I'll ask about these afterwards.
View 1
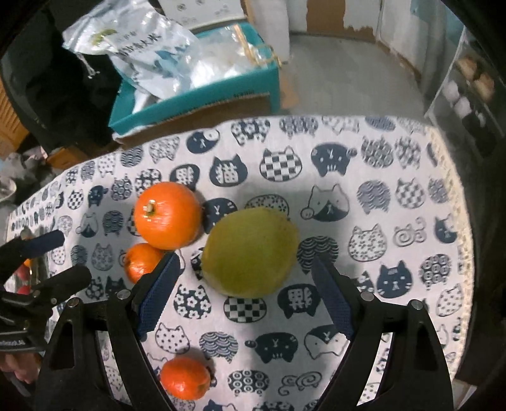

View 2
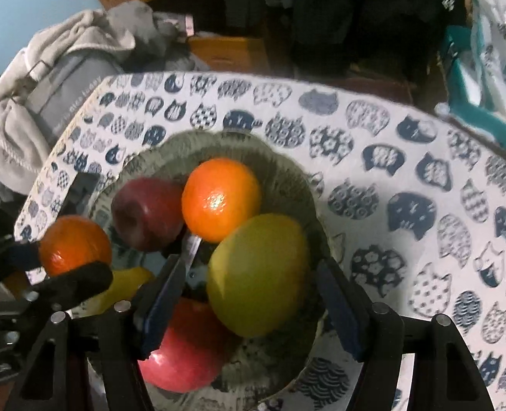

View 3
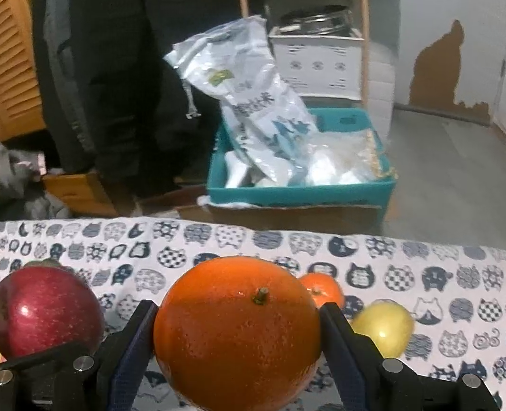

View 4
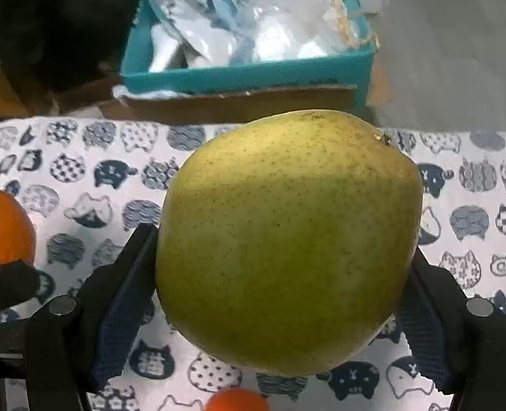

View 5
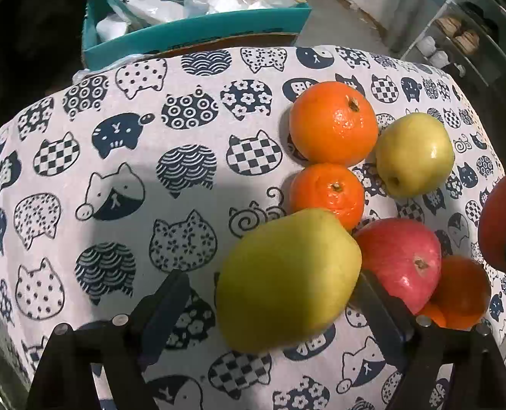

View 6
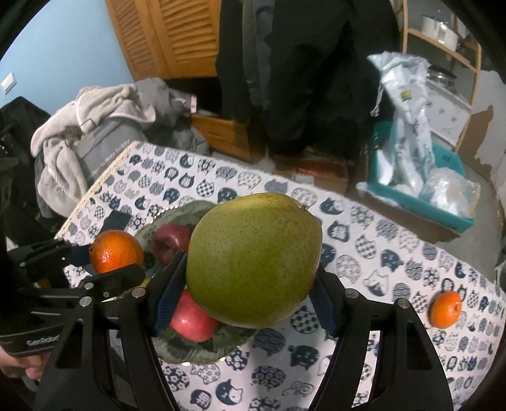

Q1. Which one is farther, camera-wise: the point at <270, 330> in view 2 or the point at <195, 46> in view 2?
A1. point at <195, 46> in view 2

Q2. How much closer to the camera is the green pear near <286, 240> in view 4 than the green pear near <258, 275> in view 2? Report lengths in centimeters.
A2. 4.9

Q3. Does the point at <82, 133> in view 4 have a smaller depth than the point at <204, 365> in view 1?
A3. no

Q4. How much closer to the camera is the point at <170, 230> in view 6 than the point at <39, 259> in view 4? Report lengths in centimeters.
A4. 6.0

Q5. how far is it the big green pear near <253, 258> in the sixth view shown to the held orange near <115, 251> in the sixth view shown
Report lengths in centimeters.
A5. 11.2

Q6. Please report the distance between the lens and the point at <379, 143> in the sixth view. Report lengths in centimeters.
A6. 39.1

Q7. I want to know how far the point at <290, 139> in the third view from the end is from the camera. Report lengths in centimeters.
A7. 8.0

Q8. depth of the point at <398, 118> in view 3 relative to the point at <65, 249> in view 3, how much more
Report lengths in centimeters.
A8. 92.5

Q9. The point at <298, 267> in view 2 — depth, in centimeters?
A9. 12.7

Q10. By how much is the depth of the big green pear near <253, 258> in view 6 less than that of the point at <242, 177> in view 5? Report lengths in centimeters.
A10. 8.6

